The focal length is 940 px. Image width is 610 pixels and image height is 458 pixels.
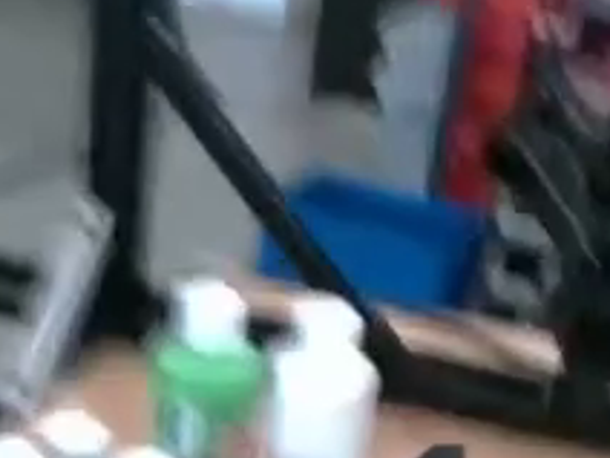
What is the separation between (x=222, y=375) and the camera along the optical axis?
444 mm

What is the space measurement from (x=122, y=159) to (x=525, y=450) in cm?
34.6

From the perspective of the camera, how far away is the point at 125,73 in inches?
26.59

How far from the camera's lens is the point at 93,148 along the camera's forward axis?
2.287 feet

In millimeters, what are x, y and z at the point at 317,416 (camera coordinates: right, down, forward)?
(7, 88, 446)

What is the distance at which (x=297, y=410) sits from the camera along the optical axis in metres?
0.446

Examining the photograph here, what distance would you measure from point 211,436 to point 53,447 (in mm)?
68

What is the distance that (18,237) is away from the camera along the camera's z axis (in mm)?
2673

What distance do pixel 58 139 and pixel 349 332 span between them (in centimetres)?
317.8

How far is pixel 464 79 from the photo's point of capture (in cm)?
244.8

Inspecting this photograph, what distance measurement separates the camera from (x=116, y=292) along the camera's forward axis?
0.720 meters

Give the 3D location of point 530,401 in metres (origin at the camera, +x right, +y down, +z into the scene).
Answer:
(0.169, 0.130, 0.686)

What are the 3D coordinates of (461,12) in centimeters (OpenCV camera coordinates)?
(39.8, -53.9, 238.6)

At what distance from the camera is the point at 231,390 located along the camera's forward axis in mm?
446

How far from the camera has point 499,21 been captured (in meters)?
2.341

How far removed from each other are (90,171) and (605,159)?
35.4 centimetres
